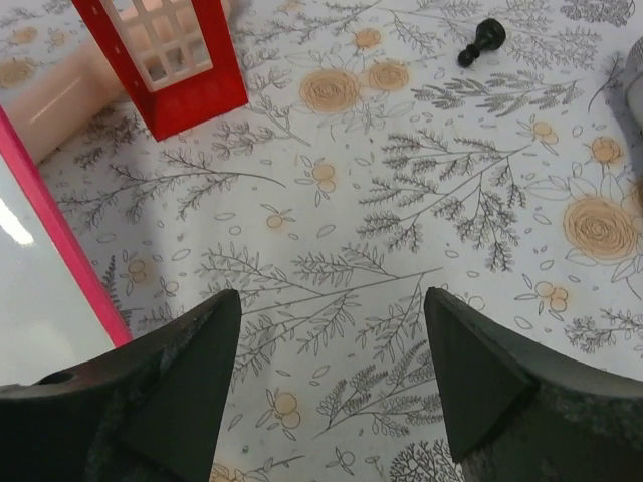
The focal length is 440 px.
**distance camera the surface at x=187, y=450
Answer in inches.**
3.9 in

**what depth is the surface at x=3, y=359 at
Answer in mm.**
159 mm

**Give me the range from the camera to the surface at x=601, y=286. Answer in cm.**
21.8 cm

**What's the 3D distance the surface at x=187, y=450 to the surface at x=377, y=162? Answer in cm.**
19.6 cm

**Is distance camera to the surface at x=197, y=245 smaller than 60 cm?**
yes

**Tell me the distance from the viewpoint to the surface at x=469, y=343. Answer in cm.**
10.3 cm

